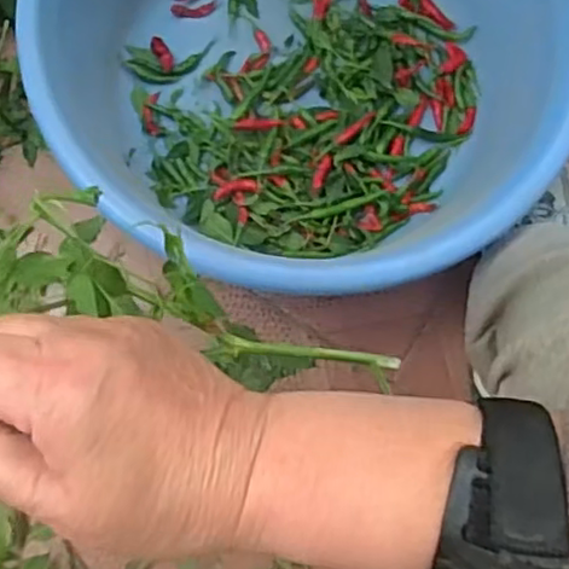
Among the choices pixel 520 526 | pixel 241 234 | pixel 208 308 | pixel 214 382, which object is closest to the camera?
pixel 520 526

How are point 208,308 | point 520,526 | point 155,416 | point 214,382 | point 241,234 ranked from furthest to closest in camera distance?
point 241,234
point 208,308
point 214,382
point 155,416
point 520,526

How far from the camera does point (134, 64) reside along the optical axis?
0.769 m

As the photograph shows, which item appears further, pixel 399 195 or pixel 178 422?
pixel 399 195

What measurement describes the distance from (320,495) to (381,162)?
1.794ft

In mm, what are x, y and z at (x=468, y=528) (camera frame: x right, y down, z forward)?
(56, 74, 242)

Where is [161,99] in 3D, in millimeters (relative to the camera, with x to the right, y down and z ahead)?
(-128, -193, 773)

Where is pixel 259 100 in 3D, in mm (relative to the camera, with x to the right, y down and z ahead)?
(-26, -189, 769)

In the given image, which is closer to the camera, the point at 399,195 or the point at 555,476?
the point at 555,476

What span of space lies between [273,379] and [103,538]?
1.641 feet

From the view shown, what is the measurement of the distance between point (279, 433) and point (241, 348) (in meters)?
0.213

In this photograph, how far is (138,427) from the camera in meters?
0.246

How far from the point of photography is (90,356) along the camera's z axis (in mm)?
252

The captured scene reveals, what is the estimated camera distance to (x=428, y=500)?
0.245 m

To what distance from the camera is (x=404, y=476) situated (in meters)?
0.247

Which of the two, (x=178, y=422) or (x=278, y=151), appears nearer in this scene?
(x=178, y=422)

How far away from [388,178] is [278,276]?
0.219 m

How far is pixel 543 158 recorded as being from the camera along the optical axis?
62.5cm

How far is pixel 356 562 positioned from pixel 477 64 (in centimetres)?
63.9

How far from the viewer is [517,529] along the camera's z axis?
22.7 centimetres

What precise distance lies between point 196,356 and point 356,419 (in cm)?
6.4

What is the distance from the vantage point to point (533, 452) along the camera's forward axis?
24.4cm

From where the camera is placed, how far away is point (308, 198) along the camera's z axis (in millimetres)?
744
